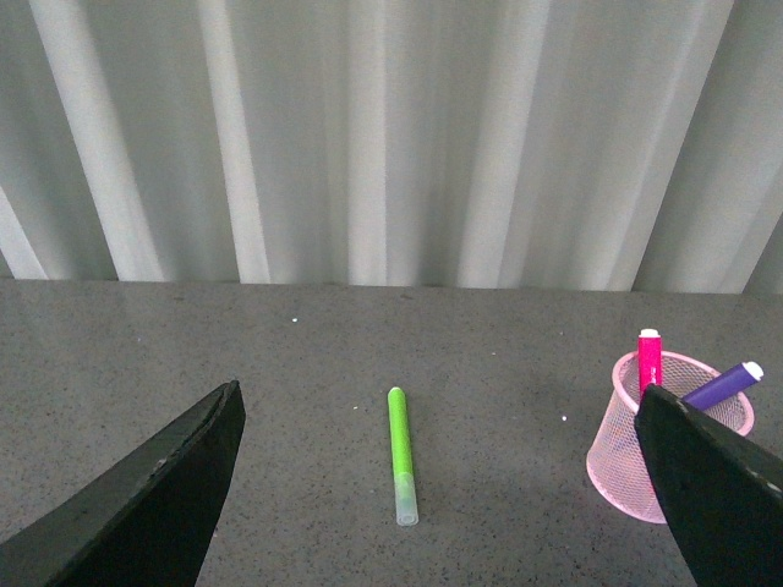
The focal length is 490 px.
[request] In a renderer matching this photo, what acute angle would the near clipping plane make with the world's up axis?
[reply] 31 degrees
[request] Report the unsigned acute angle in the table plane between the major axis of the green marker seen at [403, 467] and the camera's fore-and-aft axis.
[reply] 5 degrees
